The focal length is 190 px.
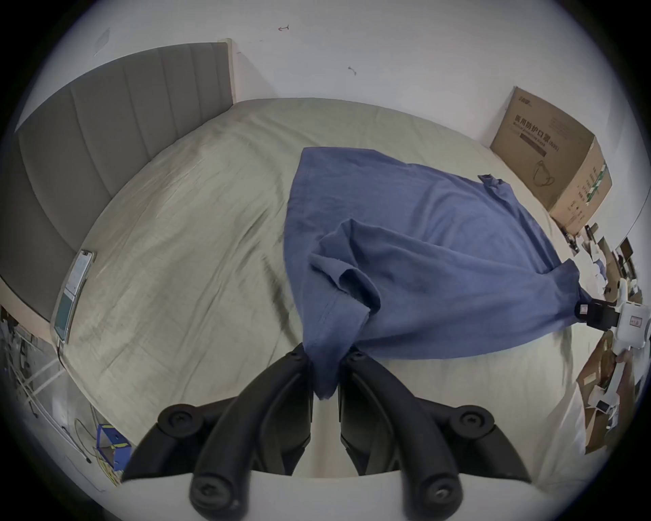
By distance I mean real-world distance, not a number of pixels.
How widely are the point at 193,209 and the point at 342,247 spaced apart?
0.220 meters

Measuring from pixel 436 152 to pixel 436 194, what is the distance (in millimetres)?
279

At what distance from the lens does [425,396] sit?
0.133m

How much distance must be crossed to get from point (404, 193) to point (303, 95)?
0.884 metres

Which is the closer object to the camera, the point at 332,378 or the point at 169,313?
the point at 332,378

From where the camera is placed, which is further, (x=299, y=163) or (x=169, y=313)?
(x=299, y=163)

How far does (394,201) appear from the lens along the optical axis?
0.256m

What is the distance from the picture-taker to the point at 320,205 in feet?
0.776

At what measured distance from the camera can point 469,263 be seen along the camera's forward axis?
0.205 meters

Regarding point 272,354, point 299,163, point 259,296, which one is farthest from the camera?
point 299,163

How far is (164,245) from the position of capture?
19.2 cm

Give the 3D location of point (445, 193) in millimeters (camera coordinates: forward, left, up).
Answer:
(283, -210, 118)

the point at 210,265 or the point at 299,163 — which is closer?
the point at 210,265

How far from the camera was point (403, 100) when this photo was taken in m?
0.697

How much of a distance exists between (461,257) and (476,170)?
0.451m

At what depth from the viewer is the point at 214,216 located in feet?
0.733

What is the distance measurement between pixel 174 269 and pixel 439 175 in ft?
1.519

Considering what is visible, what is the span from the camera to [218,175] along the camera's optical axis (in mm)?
277

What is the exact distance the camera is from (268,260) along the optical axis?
0.195 m

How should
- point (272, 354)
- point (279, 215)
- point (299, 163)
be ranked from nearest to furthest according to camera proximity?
point (272, 354) < point (279, 215) < point (299, 163)

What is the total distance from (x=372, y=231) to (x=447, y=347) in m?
0.148

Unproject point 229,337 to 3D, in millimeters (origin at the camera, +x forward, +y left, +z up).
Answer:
(147, 85, -66)

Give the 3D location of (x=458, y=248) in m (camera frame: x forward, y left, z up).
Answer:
(0.218, -0.178, 0.017)
